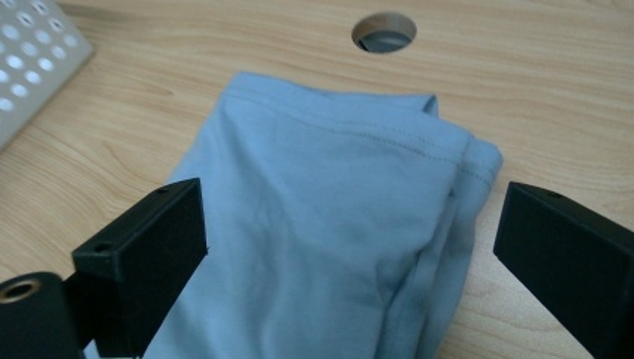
Can you tell how far the cloth @ 322,225 is from the camera?
A) 221 millimetres
B) 147 millimetres
Answer:
B
How much depth separates the spot at pixel 319,175 from the spot at pixel 491,84?
A) 38 millimetres
B) 55 millimetres
Answer:
B
Compute the depth of the spot at pixel 195,325 in camera coordinates.
A) 418 millimetres
B) 133 millimetres
C) 236 millimetres
Answer:
B
In this picture, how far from the camera is the spot at pixel 94,171?
A) 134 millimetres
B) 232 millimetres
Answer:
B
Looking at this photo, would you say the spot at pixel 534,106 is nearer to the camera than the spot at pixel 156,93?
A) No
B) Yes
Answer:
B
What's the range from the camera to the spot at pixel 408,210?
A) 293 millimetres
B) 135 millimetres
C) 1386 millimetres
D) 637 millimetres
Answer:
B
distance the cloth @ 322,225 and the spot at pixel 195,325
A) 110 millimetres
B) 67 millimetres
Answer:
B
What is the distance between the spot at pixel 319,175 and the spot at pixel 491,84, measured point to point?
A) 299 millimetres
B) 140 millimetres
Answer:
B
